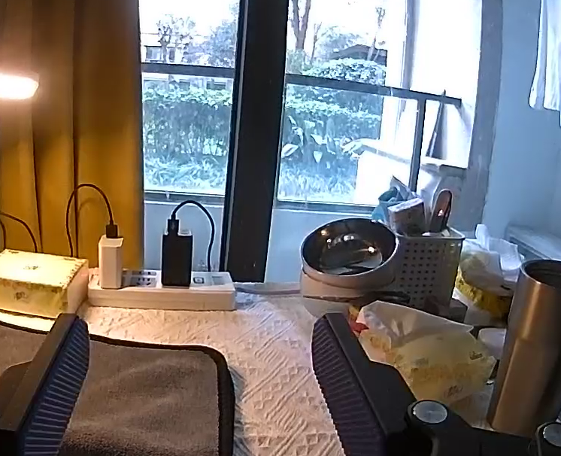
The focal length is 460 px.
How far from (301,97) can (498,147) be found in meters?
1.058

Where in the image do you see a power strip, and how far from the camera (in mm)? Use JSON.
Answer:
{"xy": [162, 290], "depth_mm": 565}

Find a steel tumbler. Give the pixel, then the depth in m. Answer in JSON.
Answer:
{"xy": [546, 346], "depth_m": 0.332}

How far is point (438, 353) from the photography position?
0.410 m

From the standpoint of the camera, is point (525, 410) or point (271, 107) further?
point (271, 107)

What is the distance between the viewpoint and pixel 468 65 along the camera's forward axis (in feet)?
7.029

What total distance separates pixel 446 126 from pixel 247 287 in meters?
2.075

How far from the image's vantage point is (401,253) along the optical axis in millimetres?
547

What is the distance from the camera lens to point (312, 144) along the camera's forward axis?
2342mm

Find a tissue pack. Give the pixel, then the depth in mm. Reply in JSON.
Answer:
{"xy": [433, 354], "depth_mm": 408}

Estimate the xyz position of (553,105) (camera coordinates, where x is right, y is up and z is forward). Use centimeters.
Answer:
(114.5, 46.6, 161.9)

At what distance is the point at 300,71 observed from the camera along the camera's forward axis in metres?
2.155

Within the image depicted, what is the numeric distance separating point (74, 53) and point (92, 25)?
45 mm

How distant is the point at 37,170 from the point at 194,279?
266 millimetres

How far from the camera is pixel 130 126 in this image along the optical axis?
556 millimetres

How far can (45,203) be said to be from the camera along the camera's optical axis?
0.589m

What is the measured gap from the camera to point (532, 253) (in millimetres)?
1992

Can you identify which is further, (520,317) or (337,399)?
(520,317)

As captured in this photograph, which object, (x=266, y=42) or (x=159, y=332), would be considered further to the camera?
(x=266, y=42)

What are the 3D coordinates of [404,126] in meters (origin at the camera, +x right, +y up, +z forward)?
(0.675, 0.524, 2.373)
